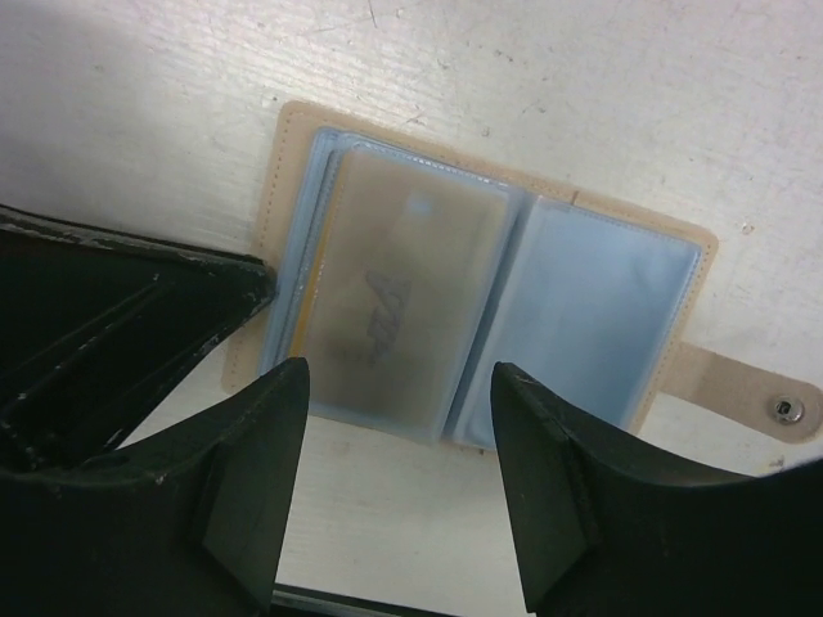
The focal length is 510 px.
the gold credit card forward offset from the gripper tips along the gripper's pointing direction (inches) = 1.8
